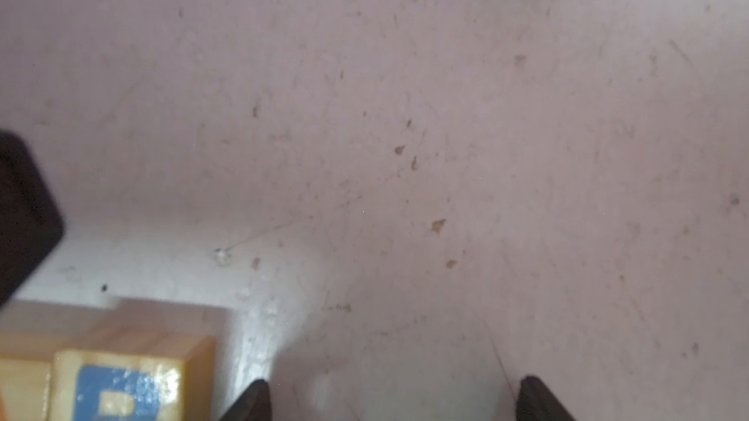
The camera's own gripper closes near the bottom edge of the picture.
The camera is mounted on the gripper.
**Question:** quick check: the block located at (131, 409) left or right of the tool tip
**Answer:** left

